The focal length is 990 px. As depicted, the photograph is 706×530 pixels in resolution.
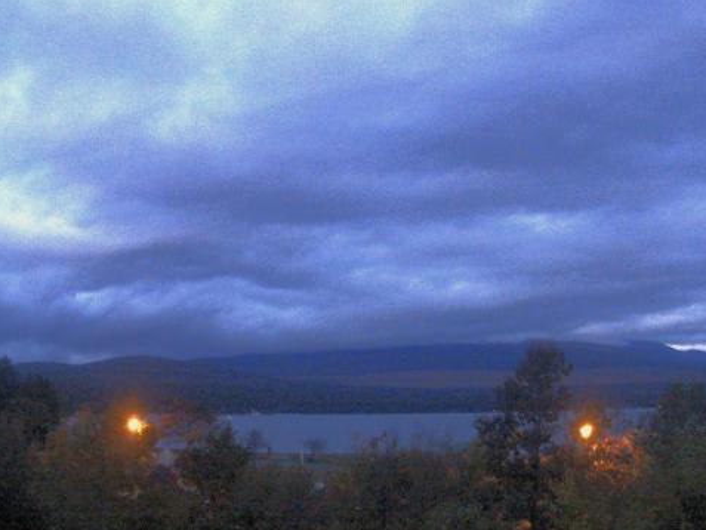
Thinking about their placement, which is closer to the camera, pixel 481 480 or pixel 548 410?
pixel 481 480

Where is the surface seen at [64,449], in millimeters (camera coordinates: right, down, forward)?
(-2740, 1752, 9456)

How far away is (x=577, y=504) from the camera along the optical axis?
8.45 m

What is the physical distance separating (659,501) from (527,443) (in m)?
13.5

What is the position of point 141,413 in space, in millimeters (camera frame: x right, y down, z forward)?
(-4042, 2845, 19001)

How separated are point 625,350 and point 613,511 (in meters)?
30.5

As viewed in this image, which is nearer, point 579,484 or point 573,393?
point 579,484

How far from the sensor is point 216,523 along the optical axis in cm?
995

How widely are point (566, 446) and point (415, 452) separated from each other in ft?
31.3

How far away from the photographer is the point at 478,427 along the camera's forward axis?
2184 centimetres

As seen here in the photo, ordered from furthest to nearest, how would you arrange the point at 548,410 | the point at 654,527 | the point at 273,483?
the point at 548,410, the point at 273,483, the point at 654,527

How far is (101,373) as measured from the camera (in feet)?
124

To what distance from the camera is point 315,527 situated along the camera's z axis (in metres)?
9.29

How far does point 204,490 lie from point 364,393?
25.1 metres

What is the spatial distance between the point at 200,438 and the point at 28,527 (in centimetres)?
792

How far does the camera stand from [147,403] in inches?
1018

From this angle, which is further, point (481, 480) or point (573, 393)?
point (573, 393)

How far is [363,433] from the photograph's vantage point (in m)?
12.6

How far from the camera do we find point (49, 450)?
964cm

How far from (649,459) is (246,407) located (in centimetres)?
1722

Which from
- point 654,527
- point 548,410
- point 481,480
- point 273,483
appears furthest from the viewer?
point 548,410

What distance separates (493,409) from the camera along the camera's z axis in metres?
23.1

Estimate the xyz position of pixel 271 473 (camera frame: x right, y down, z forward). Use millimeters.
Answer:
(-866, 2216, 10548)
